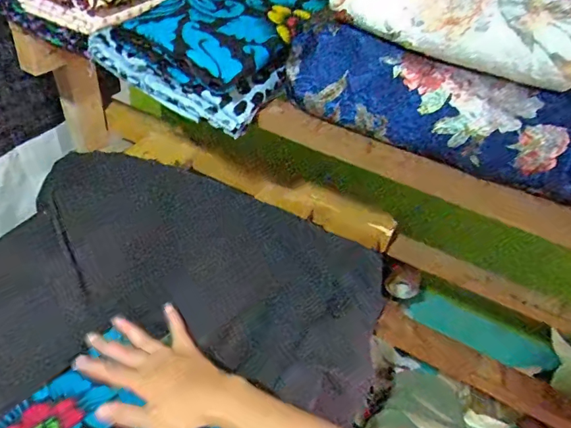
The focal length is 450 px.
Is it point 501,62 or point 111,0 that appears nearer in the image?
point 501,62

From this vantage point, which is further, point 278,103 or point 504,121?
point 278,103

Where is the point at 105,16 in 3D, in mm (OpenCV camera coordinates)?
(-209, -230, 503)

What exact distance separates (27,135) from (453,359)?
2.495ft

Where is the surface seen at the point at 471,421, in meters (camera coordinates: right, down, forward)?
(0.277, 0.311, 0.720)

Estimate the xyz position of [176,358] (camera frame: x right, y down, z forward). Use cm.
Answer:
(-11.4, 14.9, 46.4)

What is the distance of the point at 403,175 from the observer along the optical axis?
456mm

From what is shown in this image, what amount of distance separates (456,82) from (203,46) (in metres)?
0.241

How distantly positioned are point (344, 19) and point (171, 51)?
171mm

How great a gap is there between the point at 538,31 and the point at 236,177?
481 millimetres

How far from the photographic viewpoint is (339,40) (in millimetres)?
438

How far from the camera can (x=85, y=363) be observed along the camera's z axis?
45.7 cm

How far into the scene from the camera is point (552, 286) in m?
0.608

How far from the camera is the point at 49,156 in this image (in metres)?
0.815

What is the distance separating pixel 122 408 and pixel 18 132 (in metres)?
0.555

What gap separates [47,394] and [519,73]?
0.518m

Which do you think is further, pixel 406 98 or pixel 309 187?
pixel 309 187

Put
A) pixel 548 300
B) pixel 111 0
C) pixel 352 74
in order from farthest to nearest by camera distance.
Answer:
pixel 548 300, pixel 111 0, pixel 352 74

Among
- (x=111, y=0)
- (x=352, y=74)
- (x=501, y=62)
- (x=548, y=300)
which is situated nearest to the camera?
(x=501, y=62)

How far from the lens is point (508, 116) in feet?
1.345

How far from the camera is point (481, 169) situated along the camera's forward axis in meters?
0.432

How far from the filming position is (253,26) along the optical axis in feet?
1.624

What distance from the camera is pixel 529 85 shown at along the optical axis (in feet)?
1.335
